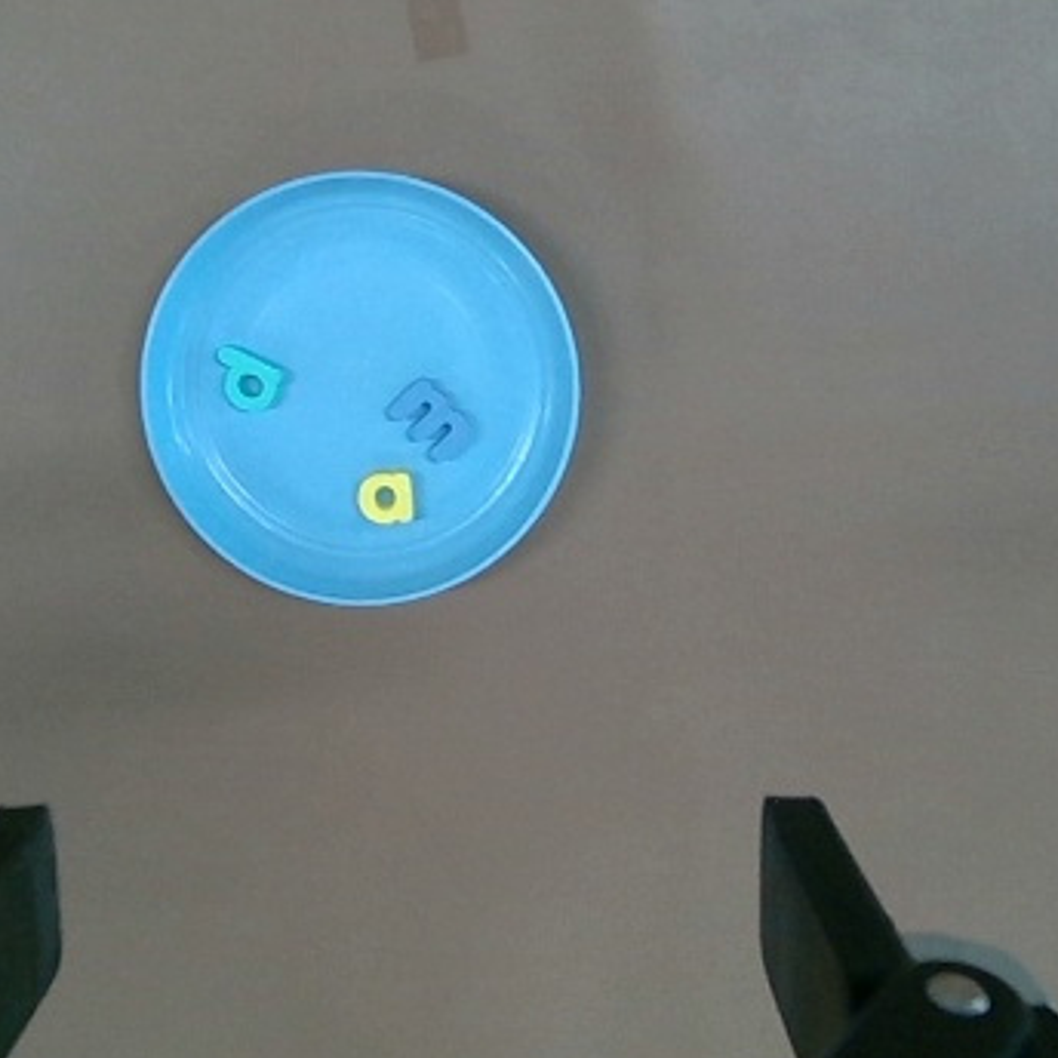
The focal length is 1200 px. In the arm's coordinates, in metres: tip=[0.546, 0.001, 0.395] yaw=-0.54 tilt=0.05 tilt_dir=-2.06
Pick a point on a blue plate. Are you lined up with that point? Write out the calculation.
Blue plate: pixel (361, 382)
Spot straight below the gripper: (466, 393)
Offset right in the image ≈ -0.049 m
Offset up in the image ≈ 0.006 m
Image right, in the arm's axes = (cos(yaw), sin(yaw)) = (cos(-0.54), sin(-0.54)) = (0.858, -0.514)
Image up, in the arm's axes = (-sin(yaw), cos(yaw)) = (0.514, 0.858)
Move = offset right × image right + offset up × image up = -0.049 × (0.858, -0.514) + 0.006 × (0.514, 0.858) = (-0.039, 0.030) m
Target = tip + move = (0.546, 0.001) + (-0.039, 0.030) = (0.507, 0.031) m
Distance to move = √((-0.039)² + 0.030²) = 0.049 m
Lined up (within 0.02 m)? 0.049 ≥ 0.02, so no
